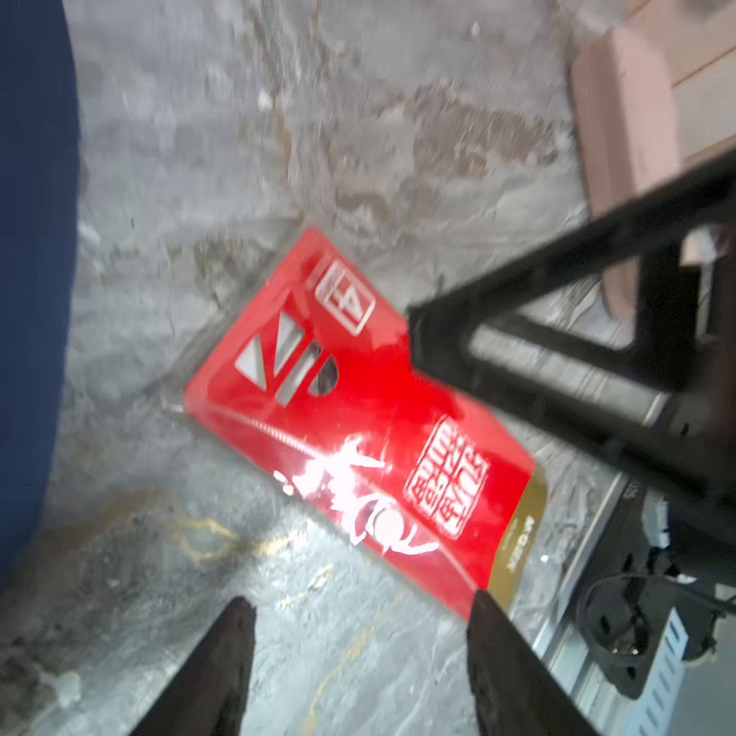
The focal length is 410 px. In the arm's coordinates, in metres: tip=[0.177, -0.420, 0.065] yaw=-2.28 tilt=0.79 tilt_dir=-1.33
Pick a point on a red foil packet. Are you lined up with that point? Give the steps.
Red foil packet: at (392, 453)
Where the gripper would land, going straight down: (276, 561)
Error right in the image ~ 0.043 m
Error up in the image ~ 0.033 m
Image right, in the arm's axes = (cos(yaw), sin(yaw)) = (cos(-2.28), sin(-2.28)) = (-0.651, -0.759)
Image up, in the arm's axes = (-sin(yaw), cos(yaw)) = (0.759, -0.651)
Move = error right * image right + error up * image up = 0.043 * (-0.651, -0.759) + 0.033 * (0.759, -0.651) = (-0.003, -0.054) m
New position = tip + move = (0.177, -0.420) + (-0.003, -0.054) = (0.174, -0.474) m
Distance to move = sqrt((-0.003)**2 + (-0.054)**2) = 0.054 m
Lined up (within 0.02 m)? 0.054 >= 0.02, so no
